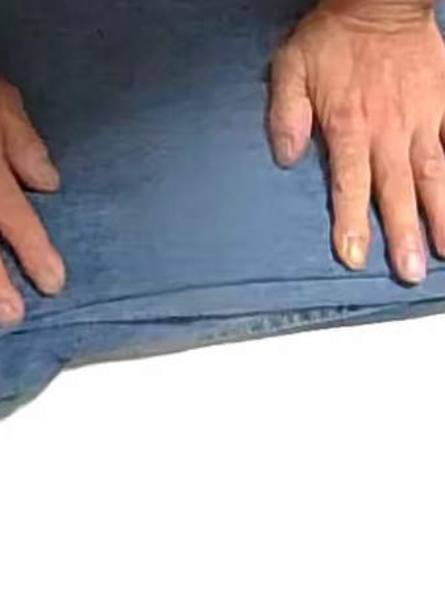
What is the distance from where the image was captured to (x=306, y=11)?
527 millimetres

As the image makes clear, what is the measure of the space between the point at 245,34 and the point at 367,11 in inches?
2.99

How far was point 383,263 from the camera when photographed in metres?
0.493

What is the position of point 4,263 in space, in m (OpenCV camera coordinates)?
(-0.118, -0.018, 0.477)

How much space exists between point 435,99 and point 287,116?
0.083 meters

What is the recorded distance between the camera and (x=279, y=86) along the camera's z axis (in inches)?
20.10

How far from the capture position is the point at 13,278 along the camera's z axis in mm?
478

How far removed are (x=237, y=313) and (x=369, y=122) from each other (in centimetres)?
13.0

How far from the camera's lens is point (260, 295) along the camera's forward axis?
18.72 inches

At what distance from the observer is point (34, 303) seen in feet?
1.574

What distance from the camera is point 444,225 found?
0.491 meters

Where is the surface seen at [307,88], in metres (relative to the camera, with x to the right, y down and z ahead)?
(0.048, -0.118, 0.505)

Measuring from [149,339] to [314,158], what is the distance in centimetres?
14.2

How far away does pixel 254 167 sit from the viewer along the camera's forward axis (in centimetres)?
51.8

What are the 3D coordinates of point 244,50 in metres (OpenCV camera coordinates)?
(0.013, -0.148, 0.531)

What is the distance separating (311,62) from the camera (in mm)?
501

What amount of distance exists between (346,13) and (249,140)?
8.8 cm

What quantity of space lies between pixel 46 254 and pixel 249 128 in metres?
0.142
